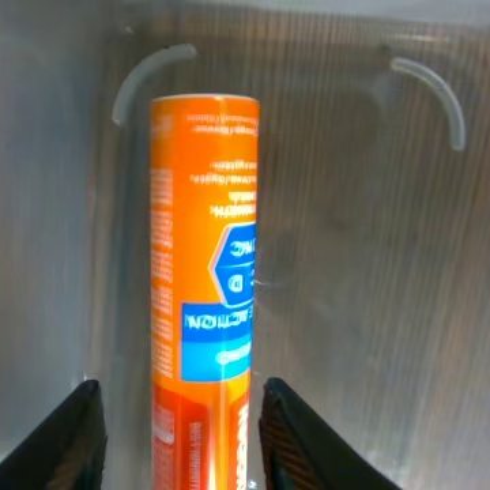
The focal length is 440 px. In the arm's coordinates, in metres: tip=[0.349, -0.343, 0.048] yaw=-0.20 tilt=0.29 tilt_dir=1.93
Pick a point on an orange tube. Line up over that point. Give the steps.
Orange tube: pixel (187, 259)
Where the gripper would land: (197, 355)
Error right in the image ≈ -0.003 m
Error up in the image ≈ 0.026 m
Image right, in the arm's axes = (cos(yaw), sin(yaw)) = (cos(-0.20), sin(-0.20)) = (0.980, -0.199)
Image up, in the arm's axes = (-sin(yaw), cos(yaw)) = (0.199, 0.980)
Move = error right × image right + error up × image up = -0.003 × (0.980, -0.199) + 0.026 × (0.199, 0.980) = (0.002, 0.026) m
Target = tip + move = (0.349, -0.343) + (0.002, 0.026) = (0.351, -0.317) m
Length of the move = √(0.002² + 0.026²) = 0.026 m
Lined up already (within 0.02 m)? 0.026 ≥ 0.02, so no
